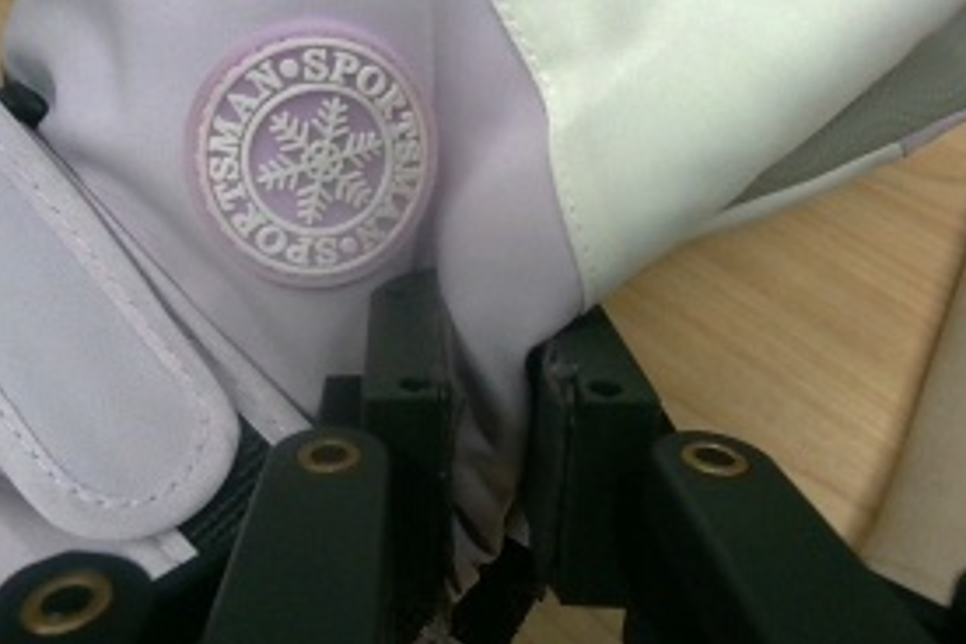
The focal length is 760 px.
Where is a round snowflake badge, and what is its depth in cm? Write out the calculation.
Position in the image: (313, 173)
Endpoints: (226, 67), (399, 240)
Apparent size = √((399 - 226)² + (240 - 67)²) = 245 px
Actual size ≈ 2.5 cm
Depth = focal length · actual size / apparent size = 760 · 2.5 / 245 = 7.8 cm
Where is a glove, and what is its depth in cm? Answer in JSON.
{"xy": [379, 82], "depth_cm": 7.8}
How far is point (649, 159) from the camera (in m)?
0.08
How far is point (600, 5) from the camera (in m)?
0.08
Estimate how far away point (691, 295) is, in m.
0.17
